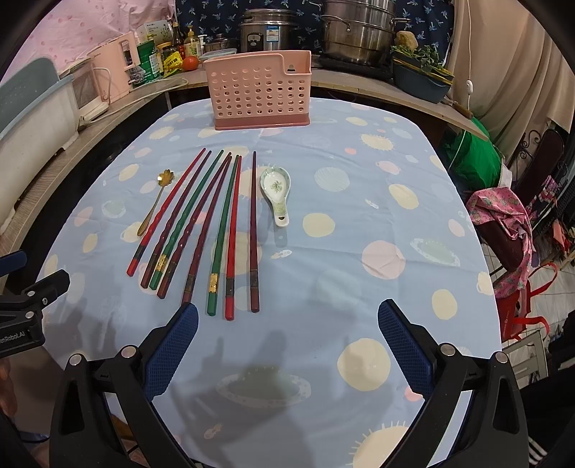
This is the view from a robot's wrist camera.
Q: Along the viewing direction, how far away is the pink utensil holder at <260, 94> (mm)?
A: Maybe 322 millimetres.
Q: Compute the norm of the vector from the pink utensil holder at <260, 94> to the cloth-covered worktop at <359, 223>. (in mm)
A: The distance is about 280 millimetres.
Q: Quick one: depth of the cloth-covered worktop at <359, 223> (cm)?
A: That's 24.1 centimetres.
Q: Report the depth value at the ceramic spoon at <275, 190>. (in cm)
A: Close to 27.2 centimetres.
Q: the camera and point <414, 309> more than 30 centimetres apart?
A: No
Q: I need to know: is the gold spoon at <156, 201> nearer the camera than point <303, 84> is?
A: Yes
